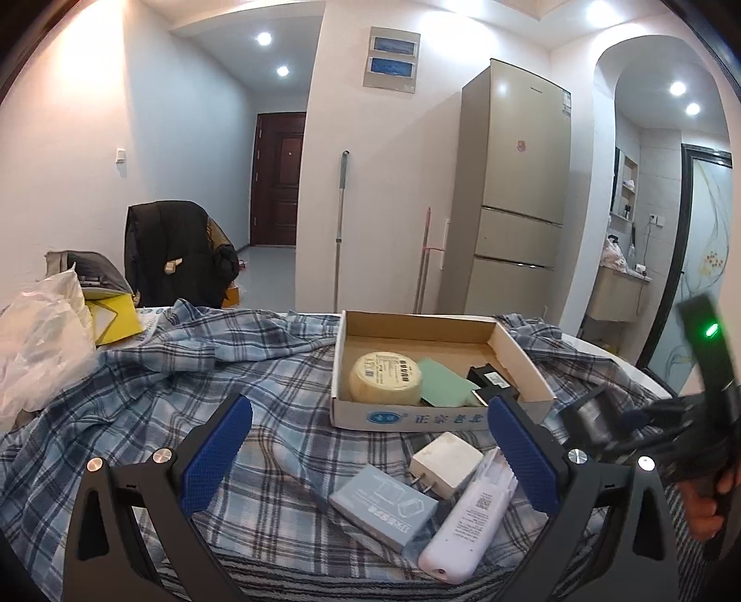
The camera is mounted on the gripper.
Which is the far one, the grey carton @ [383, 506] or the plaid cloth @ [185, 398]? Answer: The plaid cloth.
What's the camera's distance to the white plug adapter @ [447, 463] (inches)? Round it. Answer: 8 in.
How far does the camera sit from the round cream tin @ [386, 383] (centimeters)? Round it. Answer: 25 cm.
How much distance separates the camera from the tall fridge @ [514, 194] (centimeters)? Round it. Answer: 118 cm.
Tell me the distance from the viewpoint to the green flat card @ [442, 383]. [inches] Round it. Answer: 13 in.
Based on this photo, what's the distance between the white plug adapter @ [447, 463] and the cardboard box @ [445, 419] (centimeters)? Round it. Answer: 5 cm.
